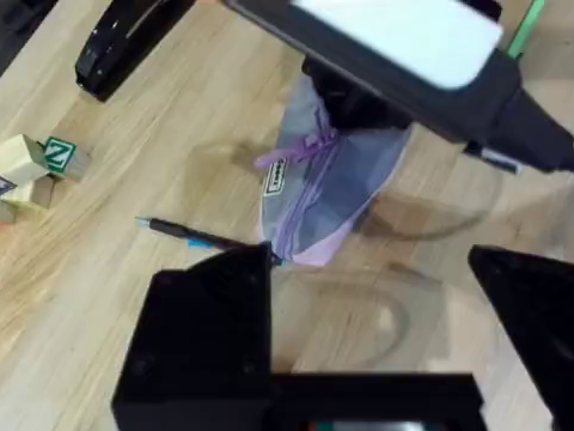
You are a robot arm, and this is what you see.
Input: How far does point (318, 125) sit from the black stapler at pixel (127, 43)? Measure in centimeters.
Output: I'd say 22.8 cm.
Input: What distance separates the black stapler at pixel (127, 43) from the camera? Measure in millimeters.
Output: Roughly 429 mm.
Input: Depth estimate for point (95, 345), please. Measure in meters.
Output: Approximately 0.381 m.
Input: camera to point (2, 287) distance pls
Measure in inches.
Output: Looks like 15.6 in.
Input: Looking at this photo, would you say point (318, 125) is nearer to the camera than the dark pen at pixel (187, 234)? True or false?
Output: true
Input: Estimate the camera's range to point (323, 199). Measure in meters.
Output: Maybe 0.322 m.
